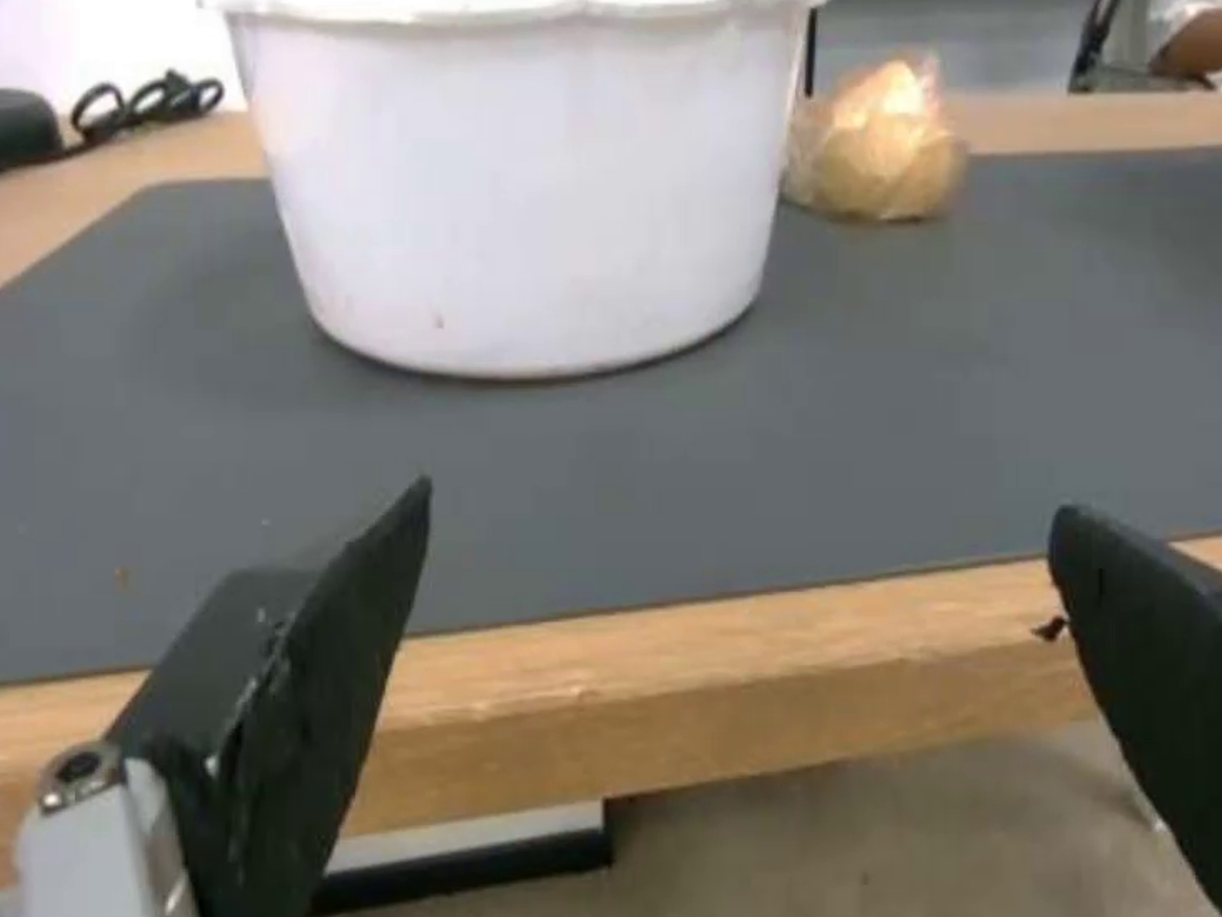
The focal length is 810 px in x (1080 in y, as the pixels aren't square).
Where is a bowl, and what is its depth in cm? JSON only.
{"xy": [525, 160], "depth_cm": 24.8}
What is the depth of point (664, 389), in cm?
29.0
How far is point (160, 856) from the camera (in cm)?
7.3
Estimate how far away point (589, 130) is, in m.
0.248
